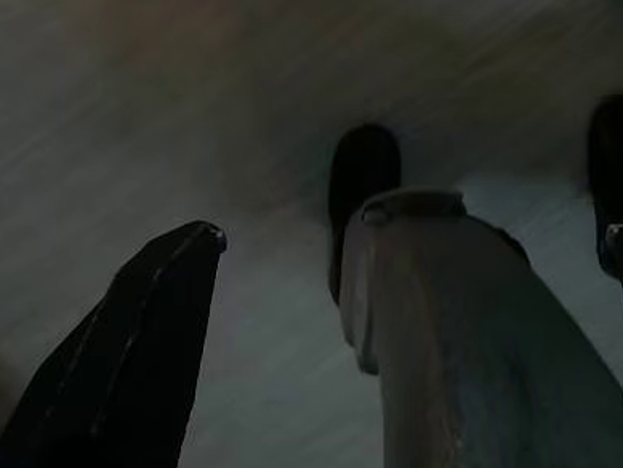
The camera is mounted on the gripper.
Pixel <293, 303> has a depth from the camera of 26.9 in.
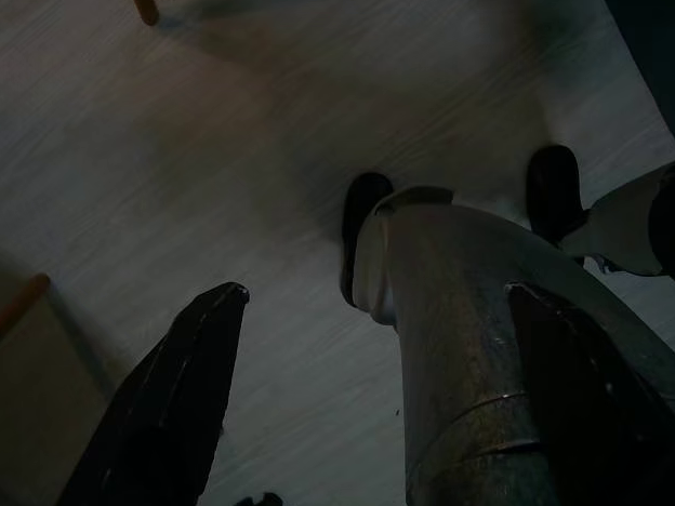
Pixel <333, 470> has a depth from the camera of 27.8 in.
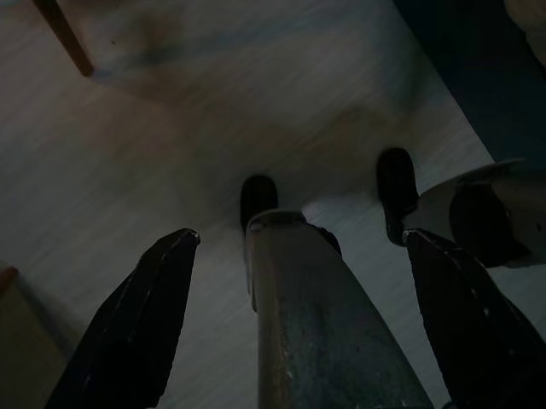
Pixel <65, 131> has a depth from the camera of 23.2 in.
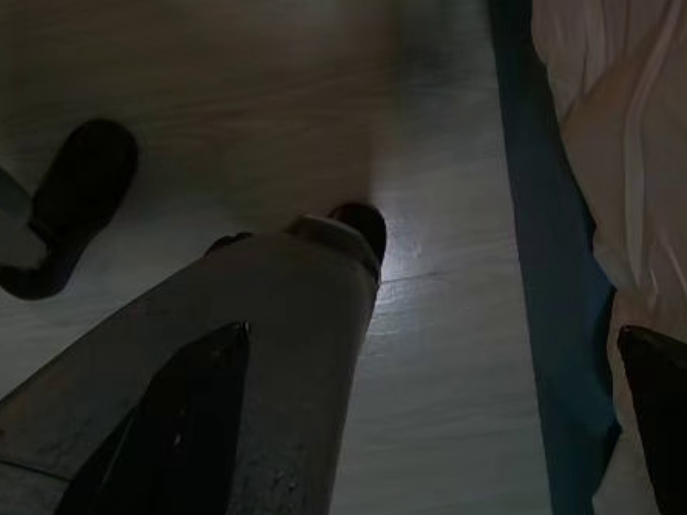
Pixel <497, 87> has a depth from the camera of 23.0 in.
